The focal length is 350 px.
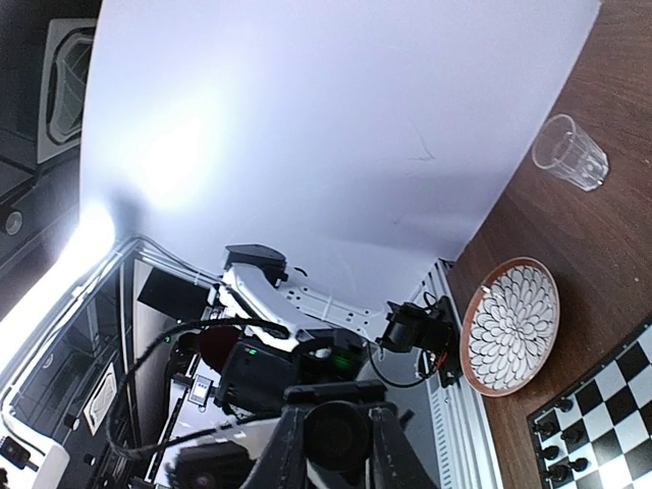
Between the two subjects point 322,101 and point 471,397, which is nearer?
point 471,397

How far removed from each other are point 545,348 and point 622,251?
15.8cm

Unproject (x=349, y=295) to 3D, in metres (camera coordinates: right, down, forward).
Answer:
(0.046, 0.136, 0.866)

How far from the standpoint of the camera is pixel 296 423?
8.3 centimetres

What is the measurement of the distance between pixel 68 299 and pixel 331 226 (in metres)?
0.591

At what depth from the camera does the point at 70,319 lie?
0.540 meters

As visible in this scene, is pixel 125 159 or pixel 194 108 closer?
pixel 194 108

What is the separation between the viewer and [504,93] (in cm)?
57.9

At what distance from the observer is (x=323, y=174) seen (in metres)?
0.700

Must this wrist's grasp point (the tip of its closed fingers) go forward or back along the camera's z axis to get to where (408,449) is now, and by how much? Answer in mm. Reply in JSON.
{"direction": "back", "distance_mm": 23}

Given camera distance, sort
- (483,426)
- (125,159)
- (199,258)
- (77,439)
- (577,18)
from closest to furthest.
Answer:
(483,426) → (577,18) → (125,159) → (199,258) → (77,439)

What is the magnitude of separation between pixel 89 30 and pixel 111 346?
3.662 metres

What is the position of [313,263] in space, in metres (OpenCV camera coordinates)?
(-0.043, 0.050, 0.817)

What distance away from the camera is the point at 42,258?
201.9 cm

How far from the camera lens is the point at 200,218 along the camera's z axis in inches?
30.28

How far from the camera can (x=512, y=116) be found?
601 mm

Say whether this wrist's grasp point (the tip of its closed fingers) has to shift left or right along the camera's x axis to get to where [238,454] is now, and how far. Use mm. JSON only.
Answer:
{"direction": "left", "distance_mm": 57}

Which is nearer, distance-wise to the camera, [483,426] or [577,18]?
[483,426]

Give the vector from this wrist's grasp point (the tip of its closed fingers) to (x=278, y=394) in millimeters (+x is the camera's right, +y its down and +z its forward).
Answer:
(-43, 66, 160)

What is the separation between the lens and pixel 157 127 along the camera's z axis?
0.654 m

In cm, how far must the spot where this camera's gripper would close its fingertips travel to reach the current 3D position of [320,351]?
24.1

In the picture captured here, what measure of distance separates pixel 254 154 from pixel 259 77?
0.158 meters

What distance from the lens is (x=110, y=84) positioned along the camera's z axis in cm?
59.7

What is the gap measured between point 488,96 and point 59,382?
4477mm

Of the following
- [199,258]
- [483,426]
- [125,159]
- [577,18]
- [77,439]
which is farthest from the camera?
[77,439]

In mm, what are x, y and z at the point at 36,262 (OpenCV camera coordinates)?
(-2239, 153, 1952)

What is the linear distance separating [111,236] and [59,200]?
77.79 inches
